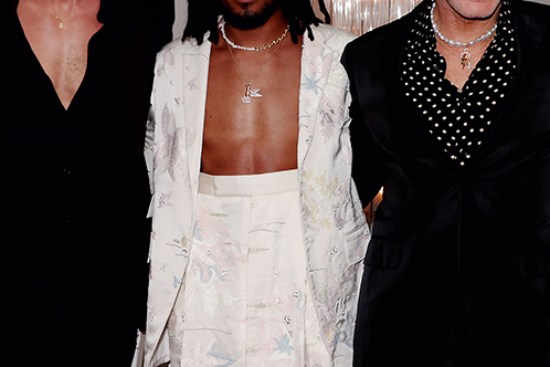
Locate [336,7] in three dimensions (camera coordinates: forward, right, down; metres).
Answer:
(3.42, 0.24, -0.68)

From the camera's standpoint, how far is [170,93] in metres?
2.61

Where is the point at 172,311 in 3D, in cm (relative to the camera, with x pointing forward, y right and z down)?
(261, -30, 37)

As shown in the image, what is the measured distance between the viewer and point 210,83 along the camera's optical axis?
263cm

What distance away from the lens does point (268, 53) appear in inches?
103

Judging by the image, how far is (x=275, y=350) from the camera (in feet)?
8.23

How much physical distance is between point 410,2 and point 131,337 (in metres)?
1.64

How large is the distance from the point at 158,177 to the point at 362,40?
0.71m

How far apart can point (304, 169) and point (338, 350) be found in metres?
0.53

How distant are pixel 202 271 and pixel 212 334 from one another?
18 cm

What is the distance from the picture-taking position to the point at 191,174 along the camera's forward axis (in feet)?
8.26

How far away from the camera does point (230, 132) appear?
8.44ft

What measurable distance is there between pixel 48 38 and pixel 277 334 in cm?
109

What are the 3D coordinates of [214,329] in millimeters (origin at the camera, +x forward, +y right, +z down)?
(2539, -170, 412)

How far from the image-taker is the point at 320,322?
2.51 meters

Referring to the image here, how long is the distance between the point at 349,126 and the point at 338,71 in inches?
6.4

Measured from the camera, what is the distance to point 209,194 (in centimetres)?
254

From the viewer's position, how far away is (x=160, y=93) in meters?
2.65
